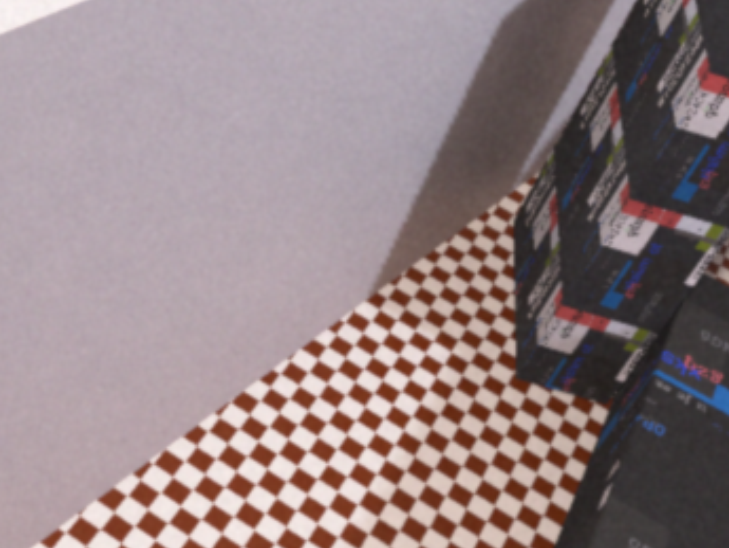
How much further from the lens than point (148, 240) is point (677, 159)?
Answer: about 4.6 inches
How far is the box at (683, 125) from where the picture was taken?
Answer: about 16.9 inches
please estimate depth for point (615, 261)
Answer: about 18.5 inches
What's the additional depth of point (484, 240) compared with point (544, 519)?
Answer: about 3.7 inches
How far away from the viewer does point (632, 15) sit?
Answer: about 19.7 inches
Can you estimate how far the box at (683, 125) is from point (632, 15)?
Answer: about 3.5 inches
